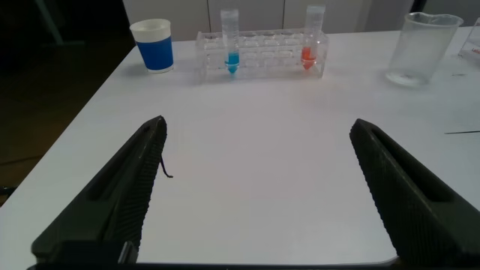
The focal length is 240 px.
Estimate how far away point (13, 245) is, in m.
0.233
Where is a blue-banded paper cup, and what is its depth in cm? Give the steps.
Position in the image: (151, 30)
Opposite edges: (149, 20), (154, 72)
Size in the image = √((154 − 149)² + (72 − 20)²) = 52 px
Actual size ≈ 10.3 cm
Distance = focal length × actual size ÷ size in the image = 240 × 10.3 ÷ 52 = 47.5 cm
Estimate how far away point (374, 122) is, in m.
0.357
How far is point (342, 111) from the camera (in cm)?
38.1
